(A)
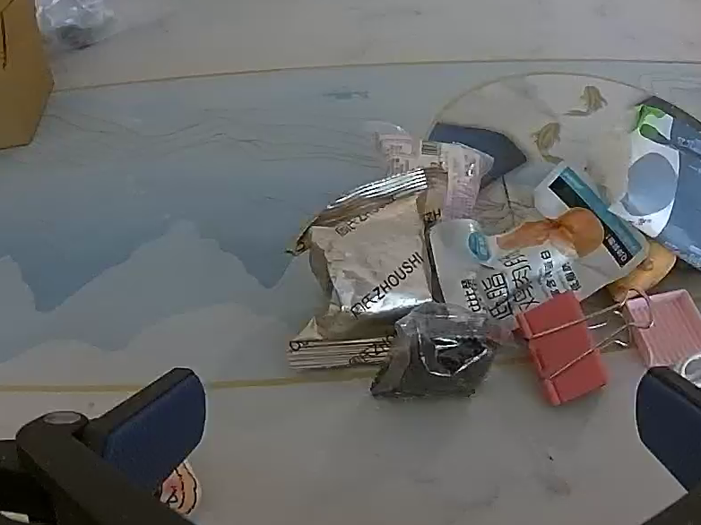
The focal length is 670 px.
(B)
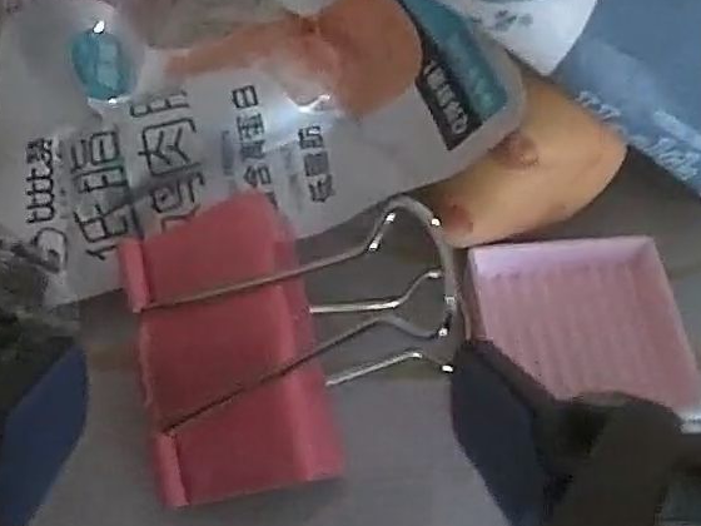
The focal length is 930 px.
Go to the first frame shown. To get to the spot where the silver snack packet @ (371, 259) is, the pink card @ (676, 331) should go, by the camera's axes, 0.168 metres to the left, 0.044 metres up and 0.031 metres back.
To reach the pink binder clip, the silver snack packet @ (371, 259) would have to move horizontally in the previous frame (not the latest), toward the right.
